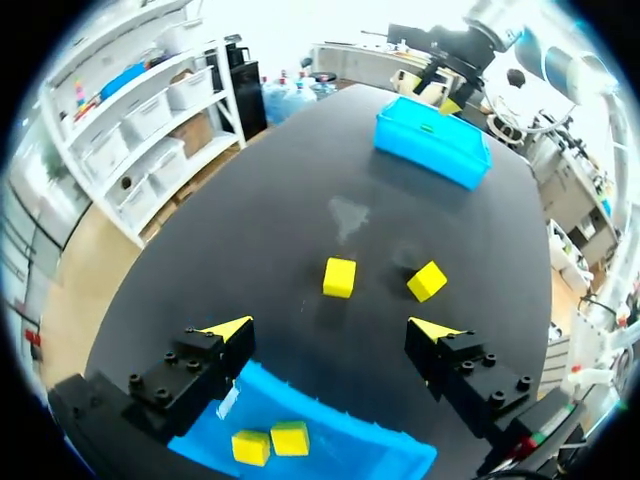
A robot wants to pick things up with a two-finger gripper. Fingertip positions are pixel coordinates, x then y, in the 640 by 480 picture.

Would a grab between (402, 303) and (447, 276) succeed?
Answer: Yes

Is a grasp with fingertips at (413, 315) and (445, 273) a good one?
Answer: Yes

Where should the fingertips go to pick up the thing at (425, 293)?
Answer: [[409, 261], [431, 311]]

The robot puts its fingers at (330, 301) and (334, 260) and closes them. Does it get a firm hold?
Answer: Yes

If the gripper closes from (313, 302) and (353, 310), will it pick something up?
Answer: No

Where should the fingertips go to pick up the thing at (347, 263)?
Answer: [[315, 277], [361, 284]]

